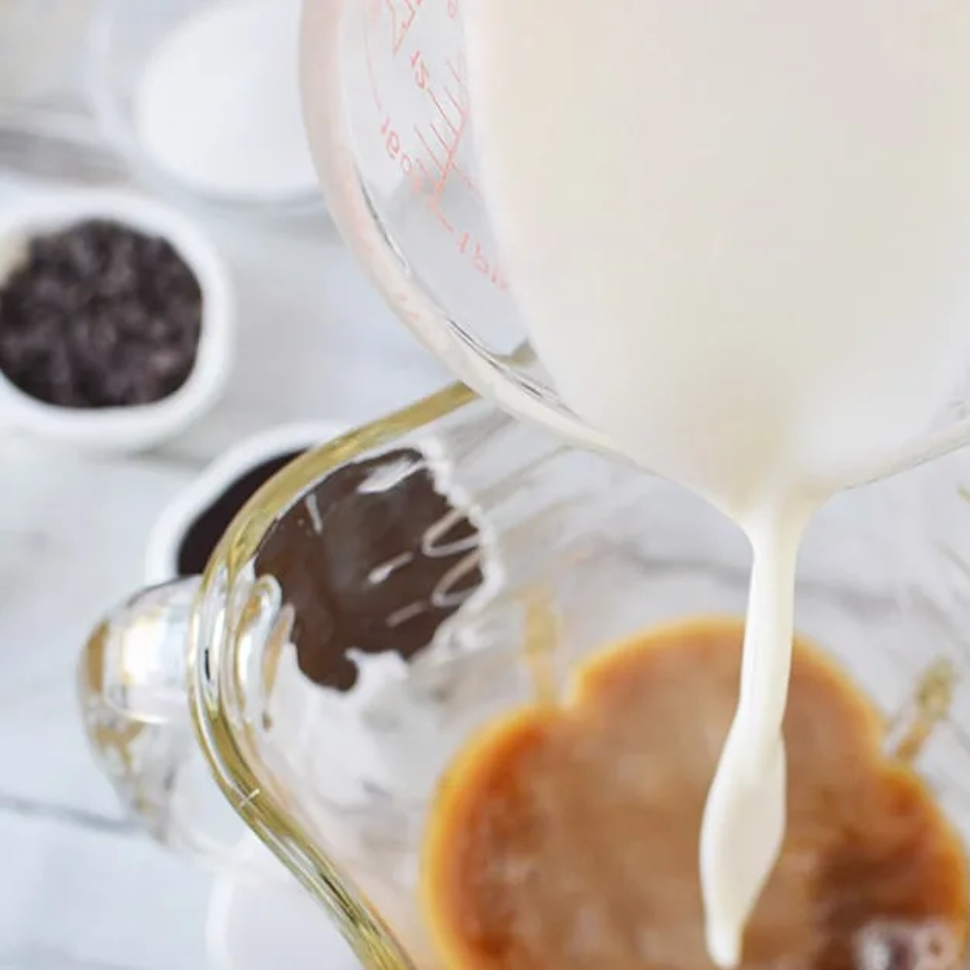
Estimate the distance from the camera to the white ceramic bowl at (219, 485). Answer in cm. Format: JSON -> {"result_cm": 68.8}
